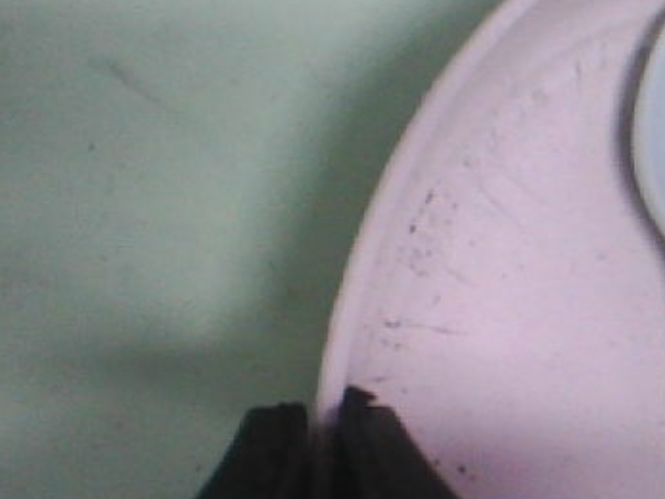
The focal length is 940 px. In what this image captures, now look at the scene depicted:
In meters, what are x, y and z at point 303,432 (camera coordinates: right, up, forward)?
(-0.004, -0.023, 0.116)

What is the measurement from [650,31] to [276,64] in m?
0.07

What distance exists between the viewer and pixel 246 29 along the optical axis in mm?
149

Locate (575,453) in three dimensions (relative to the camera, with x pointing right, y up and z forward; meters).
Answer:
(0.042, -0.035, 0.164)

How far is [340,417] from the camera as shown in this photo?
12.1cm

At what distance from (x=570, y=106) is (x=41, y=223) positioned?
3.71 inches

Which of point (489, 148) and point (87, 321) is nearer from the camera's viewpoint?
point (87, 321)

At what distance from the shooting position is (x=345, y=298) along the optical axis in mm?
130

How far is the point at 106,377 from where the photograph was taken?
0.13 metres

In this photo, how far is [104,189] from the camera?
0.442ft

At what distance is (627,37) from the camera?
0.17 m

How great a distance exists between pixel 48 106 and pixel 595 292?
9.8cm

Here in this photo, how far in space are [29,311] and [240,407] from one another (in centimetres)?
3.3

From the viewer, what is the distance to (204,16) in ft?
0.48

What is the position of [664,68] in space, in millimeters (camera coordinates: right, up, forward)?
(61, 33, 174)

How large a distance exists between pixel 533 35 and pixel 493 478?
0.07 m

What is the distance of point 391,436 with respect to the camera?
0.11 metres

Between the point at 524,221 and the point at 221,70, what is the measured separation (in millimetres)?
58

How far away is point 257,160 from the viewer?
0.480ft

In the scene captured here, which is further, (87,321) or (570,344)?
(570,344)

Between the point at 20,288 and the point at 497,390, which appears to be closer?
the point at 20,288
